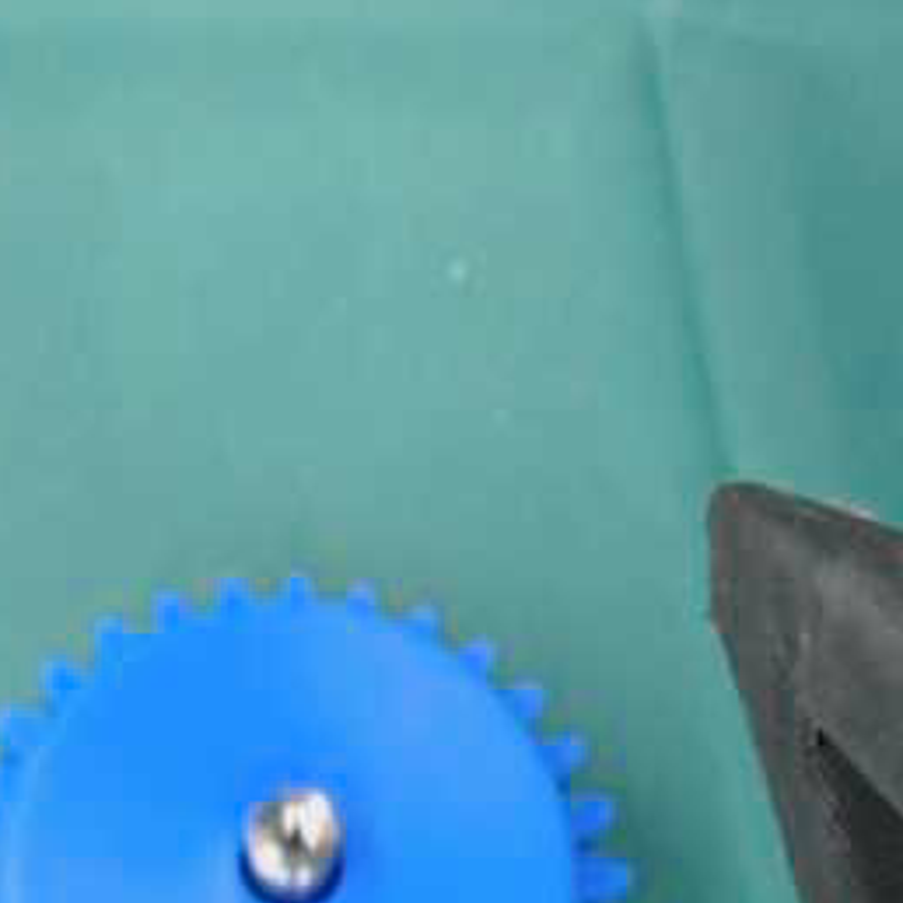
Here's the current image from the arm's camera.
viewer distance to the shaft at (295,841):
28.0 centimeters
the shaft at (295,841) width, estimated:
1.1 centimeters
